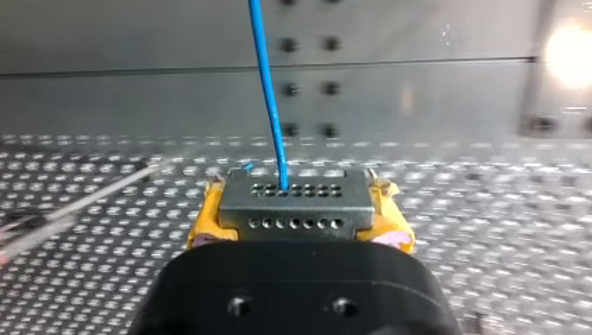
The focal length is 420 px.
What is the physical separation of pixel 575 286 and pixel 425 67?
19.8 cm

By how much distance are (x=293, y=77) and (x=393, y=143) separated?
3.40 inches

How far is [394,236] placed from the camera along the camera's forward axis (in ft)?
0.376

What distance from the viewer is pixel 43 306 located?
438mm

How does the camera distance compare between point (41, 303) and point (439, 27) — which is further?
point (41, 303)

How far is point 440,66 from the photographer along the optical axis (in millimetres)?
282

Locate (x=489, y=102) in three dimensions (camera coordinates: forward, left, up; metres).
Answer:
(0.283, -0.129, 0.051)

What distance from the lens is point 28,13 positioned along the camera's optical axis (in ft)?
1.131

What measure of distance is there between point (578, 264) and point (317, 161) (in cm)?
20.4

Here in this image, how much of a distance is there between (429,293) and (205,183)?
0.954ft

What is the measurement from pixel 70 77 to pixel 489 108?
0.328m

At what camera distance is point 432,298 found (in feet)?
0.256

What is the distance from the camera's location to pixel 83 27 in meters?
0.336

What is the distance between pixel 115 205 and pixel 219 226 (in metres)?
0.299

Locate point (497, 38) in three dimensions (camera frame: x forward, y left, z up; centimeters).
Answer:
(27.0, -12.8, 9.0)

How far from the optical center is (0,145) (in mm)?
392

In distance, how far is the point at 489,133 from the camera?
28.9 cm

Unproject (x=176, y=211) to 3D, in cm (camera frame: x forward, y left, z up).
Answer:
(36.5, 10.5, -2.8)

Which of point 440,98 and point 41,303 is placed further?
point 41,303

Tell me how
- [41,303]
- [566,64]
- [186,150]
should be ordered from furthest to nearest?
[41,303], [186,150], [566,64]

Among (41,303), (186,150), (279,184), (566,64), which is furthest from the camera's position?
(41,303)

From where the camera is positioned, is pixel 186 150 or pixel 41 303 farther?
pixel 41 303

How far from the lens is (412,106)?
294 millimetres
